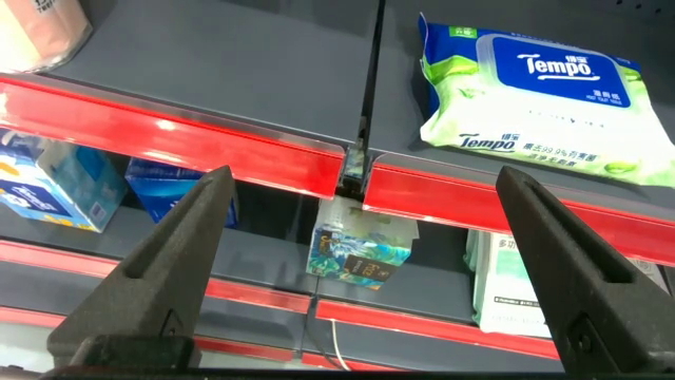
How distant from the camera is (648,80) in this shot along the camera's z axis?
36.8cm

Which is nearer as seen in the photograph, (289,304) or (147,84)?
(147,84)

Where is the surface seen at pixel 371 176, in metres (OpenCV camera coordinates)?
(0.027, -0.009, 0.268)

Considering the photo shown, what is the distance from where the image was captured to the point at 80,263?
23.98 inches

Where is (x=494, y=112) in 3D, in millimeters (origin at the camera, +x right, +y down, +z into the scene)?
(112, -55, 246)

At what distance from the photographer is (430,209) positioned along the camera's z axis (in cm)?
28.6

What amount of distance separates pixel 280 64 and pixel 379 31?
0.414ft

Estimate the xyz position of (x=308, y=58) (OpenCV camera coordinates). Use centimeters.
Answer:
(-2.5, -11.4, 30.0)

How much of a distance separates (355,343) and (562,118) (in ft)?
2.30

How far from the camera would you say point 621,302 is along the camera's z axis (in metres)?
0.07

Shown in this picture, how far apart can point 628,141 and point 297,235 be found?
1.741ft

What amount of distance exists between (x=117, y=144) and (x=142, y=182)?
11.07 inches

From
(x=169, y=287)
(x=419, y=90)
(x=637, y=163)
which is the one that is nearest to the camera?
(x=169, y=287)

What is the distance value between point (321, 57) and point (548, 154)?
0.661ft

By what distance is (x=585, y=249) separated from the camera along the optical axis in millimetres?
84

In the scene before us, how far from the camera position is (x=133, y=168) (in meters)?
0.51

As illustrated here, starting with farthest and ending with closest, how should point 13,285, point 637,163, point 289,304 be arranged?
point 13,285 > point 289,304 > point 637,163

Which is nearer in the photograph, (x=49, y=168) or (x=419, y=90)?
(x=419, y=90)

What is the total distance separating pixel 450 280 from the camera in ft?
2.19

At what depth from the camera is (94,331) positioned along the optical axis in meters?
0.06

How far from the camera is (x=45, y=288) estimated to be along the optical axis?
0.82m

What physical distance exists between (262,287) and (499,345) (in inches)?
17.80

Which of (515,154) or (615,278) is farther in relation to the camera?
(515,154)
